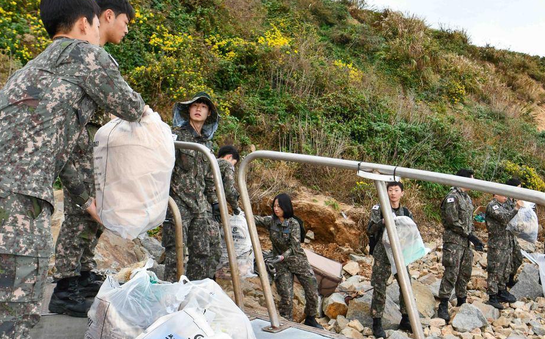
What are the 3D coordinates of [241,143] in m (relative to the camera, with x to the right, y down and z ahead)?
(-0.50, -0.42, 9.02)

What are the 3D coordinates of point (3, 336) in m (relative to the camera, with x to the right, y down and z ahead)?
(-0.92, 0.57, 1.93)

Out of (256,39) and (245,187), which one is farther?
(256,39)

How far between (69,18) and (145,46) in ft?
27.4

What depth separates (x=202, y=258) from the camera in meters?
4.66

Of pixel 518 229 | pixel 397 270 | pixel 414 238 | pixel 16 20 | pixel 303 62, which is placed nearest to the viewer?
pixel 397 270

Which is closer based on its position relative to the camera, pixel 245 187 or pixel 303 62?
pixel 245 187

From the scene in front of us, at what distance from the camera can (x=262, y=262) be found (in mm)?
2799

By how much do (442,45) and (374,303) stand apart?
15.5 metres

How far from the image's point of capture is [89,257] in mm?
3133

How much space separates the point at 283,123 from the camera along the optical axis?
9948 millimetres

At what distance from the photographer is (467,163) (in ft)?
37.4

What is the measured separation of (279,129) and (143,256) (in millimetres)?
4444

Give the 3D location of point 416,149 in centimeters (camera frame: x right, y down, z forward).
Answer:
(291, -41, 1093)

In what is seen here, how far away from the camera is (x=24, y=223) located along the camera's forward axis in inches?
77.1

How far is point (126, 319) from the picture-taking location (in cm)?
219

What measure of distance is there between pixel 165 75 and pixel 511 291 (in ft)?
20.5

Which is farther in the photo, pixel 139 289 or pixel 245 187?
pixel 245 187

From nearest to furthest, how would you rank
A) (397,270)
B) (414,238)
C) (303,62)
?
(397,270)
(414,238)
(303,62)

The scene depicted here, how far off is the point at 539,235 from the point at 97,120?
380 inches

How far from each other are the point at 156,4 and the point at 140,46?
1745 millimetres

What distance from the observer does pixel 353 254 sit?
800 centimetres

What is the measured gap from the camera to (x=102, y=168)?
2525mm
